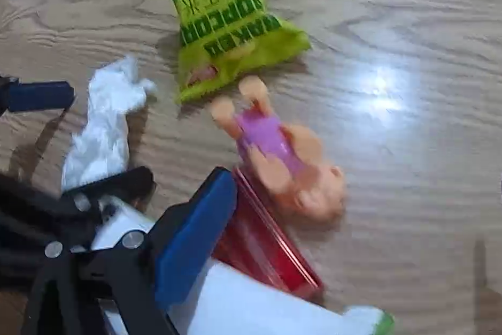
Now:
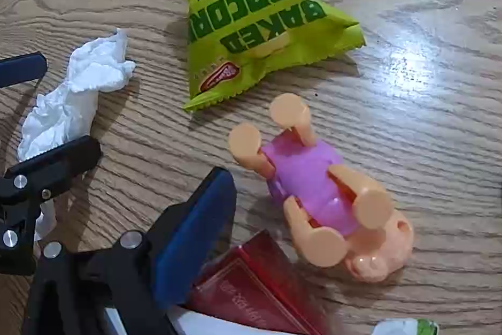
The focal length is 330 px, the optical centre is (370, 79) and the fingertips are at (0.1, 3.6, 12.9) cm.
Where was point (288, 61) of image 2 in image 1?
[254, 63]
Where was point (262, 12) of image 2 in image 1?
[234, 24]
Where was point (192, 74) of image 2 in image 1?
[181, 73]
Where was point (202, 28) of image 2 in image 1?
[190, 36]
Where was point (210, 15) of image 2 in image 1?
[197, 27]
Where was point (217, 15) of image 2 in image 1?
[201, 27]
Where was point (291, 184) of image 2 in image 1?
[254, 137]
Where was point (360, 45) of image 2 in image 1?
[306, 49]
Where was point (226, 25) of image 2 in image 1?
[208, 34]
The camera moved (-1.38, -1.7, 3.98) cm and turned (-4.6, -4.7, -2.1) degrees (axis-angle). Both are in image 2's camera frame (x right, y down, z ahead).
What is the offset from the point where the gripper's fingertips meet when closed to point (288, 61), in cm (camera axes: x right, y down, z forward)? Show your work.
Same point in image 1: (254, 63)
Lens distortion: small
With the camera's turn undone = (254, 63) rotated by (4.6, 4.7, 2.1) degrees = (284, 33)
Shift in y = 33 - 61 = -28 px
Pixels from centre = 33 - 79 = -46 px
Depth = (focal length * move down - pixels from centre * move ahead) / shift = (330 * (-1.7) - (-46) * 3.98) / (-28) = (-561 - (-183.08)) / (-28) = -377.92 / (-28) = 13.5 cm
Right of the camera = (x - centre x) * depth / focal length = (288 - 370) * 13.5 / 330 = -3.4 cm
Down from the camera = (y - centre y) * depth / focal length = (61 - 79) * 13.5 / 330 = -0.7 cm
From the fingertips = (right, down, depth) - fingertips = (-3.4, -0.7, 13.5) - (0.1, 3.6, 12.9) = (-3.5, -4.3, 0.6) cm
Between the fingers? no
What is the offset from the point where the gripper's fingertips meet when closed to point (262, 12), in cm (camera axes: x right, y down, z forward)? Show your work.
Same point in image 1: (234, 24)
Lens distortion: too large to triangulate
Depth ≈ 11.2 cm
Right of the camera ≈ -3.9 cm
Down from the camera ≈ -2.4 cm
From the fingertips = (right, down, depth) - fingertips = (-3.9, -2.4, 11.2) - (0.1, 3.6, 12.9) = (-4.0, -6.0, -1.7) cm
Between the fingers? no
